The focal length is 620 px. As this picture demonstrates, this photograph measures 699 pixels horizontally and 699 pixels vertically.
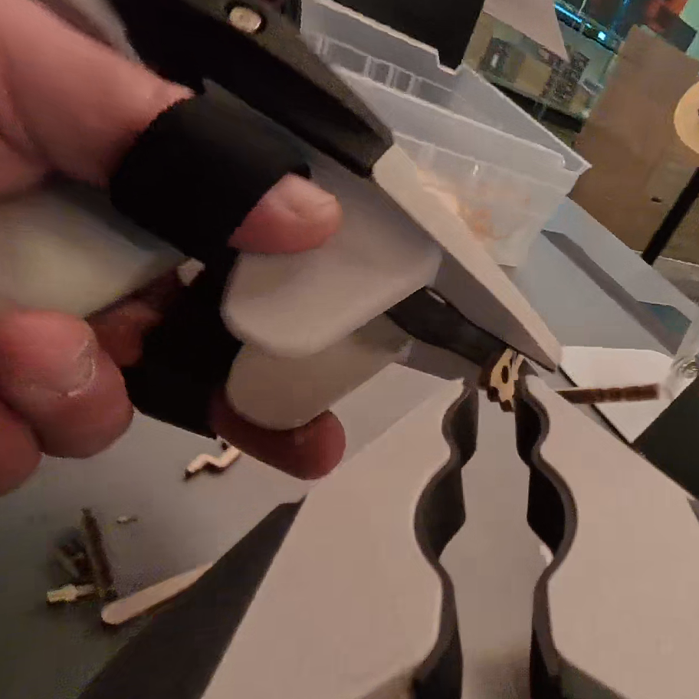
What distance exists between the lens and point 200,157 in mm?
133

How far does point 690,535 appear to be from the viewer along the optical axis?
76mm

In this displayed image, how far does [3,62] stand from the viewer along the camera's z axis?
0.435 ft

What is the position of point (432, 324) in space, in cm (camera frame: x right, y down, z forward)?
(2.5, -0.6, 17.1)

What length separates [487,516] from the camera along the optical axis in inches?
10.53

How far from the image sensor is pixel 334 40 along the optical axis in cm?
58.4

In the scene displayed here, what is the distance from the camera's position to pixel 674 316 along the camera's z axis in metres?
0.613

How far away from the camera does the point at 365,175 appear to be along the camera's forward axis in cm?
14.9

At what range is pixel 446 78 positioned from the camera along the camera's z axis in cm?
63.3

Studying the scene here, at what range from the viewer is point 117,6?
15.8 cm
